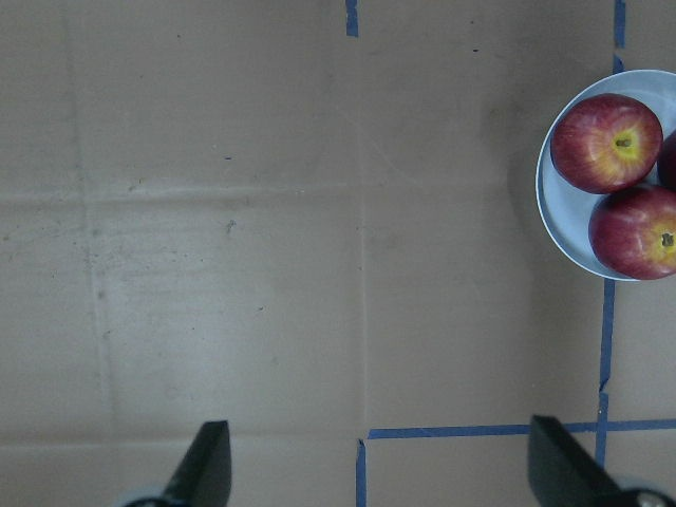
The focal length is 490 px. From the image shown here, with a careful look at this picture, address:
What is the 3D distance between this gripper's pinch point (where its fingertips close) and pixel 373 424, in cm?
33.8

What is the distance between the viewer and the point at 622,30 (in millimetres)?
429

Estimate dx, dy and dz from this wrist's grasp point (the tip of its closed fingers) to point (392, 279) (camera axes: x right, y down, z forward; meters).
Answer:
(0.038, -0.035, 0.299)

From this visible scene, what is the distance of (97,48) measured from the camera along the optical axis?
42.8 cm

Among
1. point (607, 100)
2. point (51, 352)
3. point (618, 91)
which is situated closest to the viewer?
point (607, 100)

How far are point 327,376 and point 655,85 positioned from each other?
1.287ft

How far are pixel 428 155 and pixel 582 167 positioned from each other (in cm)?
12.7

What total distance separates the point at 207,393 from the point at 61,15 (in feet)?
1.196

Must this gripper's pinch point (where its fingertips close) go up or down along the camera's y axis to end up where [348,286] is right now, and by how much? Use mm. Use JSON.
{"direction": "up", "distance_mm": 28}

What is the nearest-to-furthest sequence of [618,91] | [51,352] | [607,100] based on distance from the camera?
1. [607,100]
2. [618,91]
3. [51,352]

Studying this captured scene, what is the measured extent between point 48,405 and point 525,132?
1.698ft

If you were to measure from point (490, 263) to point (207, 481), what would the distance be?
380mm

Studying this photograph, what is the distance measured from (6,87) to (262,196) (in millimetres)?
245

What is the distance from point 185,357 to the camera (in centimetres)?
46.8

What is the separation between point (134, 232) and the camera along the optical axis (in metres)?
0.451

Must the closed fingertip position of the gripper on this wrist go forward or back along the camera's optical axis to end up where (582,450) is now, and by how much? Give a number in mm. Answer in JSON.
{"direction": "back", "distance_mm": 38}

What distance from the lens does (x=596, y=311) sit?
0.465 metres

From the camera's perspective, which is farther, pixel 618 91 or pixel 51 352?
pixel 51 352

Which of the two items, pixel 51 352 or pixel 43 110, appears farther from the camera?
pixel 51 352

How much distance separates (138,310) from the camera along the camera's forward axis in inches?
18.15

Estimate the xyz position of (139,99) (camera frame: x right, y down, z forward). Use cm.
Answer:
(-17.7, -13.8, 43.5)

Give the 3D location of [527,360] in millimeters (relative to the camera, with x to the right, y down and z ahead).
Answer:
(181, 102, 472)

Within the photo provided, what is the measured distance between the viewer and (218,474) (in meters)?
0.134

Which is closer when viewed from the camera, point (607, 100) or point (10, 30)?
point (607, 100)

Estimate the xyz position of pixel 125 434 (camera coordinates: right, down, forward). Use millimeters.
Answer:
(-209, 175, 477)

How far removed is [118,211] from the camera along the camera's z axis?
448 millimetres

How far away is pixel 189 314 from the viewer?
0.462 m
